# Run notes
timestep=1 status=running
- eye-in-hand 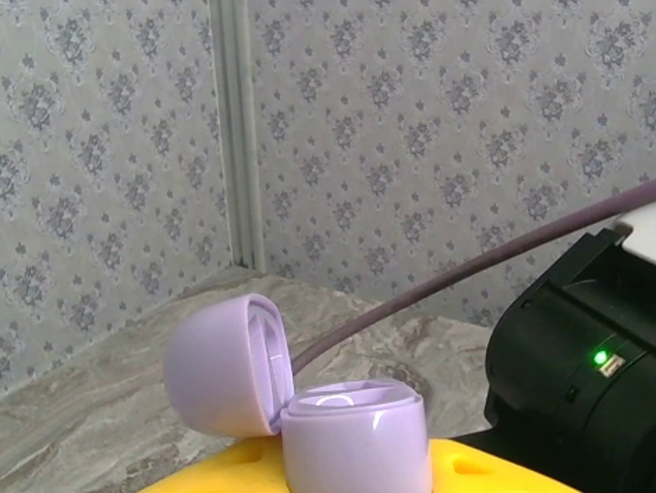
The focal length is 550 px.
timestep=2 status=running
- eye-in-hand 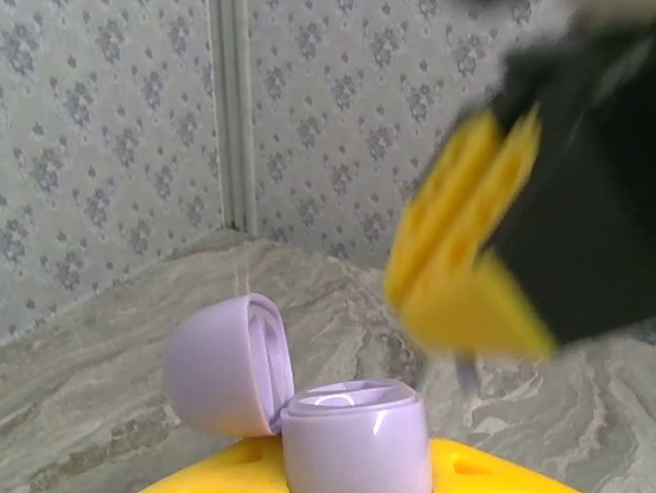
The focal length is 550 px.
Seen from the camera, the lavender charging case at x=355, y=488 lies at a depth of 6.5 cm.
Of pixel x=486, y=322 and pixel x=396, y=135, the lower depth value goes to pixel x=486, y=322.
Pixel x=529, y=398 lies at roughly 53.7 cm from the camera.
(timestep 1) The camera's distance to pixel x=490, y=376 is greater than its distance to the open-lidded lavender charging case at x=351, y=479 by 13.4 cm.
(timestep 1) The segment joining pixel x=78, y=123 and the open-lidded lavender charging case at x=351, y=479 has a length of 69.8 cm.
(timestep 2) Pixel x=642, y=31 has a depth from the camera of 12.6 cm.
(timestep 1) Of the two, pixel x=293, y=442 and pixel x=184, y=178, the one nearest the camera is pixel x=293, y=442.
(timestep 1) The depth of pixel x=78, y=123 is 67.0 cm.
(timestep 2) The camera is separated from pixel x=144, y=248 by 79.8 cm.
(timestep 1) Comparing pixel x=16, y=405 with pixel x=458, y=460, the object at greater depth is pixel x=16, y=405.
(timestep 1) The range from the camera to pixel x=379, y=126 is 78.4 cm.
